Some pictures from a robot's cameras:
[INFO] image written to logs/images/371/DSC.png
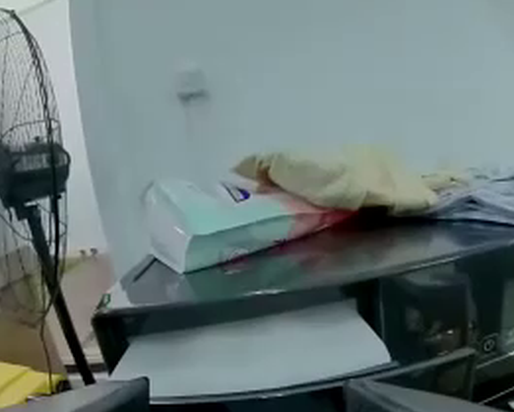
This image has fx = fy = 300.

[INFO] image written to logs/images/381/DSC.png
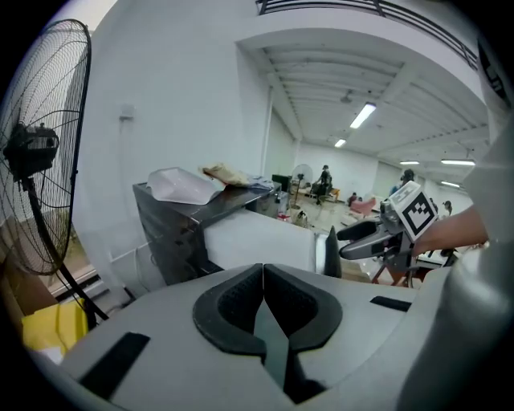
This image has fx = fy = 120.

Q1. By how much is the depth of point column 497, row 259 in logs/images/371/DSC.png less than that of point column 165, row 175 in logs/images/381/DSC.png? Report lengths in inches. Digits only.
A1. 2.8

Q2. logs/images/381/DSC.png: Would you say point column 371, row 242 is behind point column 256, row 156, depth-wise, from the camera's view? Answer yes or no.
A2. no

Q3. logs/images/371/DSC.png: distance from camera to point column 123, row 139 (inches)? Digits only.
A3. 36.4

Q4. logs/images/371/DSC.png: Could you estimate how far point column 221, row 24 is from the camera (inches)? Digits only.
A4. 35.1

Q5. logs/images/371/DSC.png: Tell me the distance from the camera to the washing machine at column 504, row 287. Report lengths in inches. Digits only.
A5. 7.2

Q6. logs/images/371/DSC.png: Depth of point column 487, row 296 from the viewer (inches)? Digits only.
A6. 7.2

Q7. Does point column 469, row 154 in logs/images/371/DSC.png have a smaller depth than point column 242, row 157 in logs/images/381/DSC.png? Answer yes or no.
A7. yes

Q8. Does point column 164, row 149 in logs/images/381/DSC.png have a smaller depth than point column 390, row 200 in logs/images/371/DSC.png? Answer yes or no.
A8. no

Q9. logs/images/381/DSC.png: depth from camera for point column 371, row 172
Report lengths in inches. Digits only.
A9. 159.1

